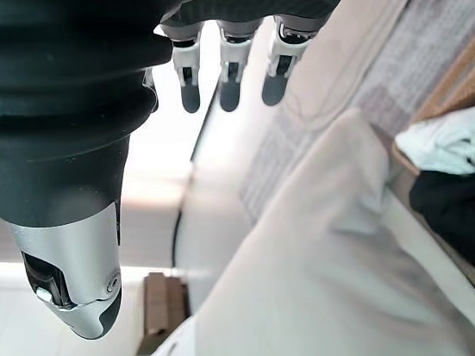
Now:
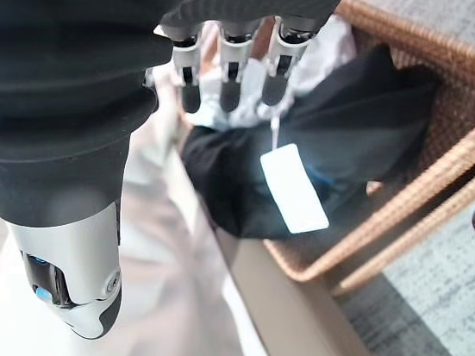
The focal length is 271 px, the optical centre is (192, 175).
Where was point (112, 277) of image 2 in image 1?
on the gripper
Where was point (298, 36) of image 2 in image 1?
on the gripper
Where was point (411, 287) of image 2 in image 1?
out of view
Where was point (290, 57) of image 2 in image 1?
on the gripper
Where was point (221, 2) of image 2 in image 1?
on the gripper
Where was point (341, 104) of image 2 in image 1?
out of view
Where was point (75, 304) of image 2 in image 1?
on the gripper
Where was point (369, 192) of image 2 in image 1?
out of view
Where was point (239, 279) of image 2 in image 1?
out of view
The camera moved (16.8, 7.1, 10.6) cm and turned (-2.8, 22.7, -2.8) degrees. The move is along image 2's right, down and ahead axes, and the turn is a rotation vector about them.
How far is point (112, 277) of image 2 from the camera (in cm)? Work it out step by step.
Same point in image 1: it moves with the camera, so can't triangulate
Estimated depth ≈ 8.4 cm
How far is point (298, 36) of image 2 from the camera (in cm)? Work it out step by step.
Same point in image 1: it moves with the camera, so can't triangulate
Estimated depth ≈ 13.0 cm
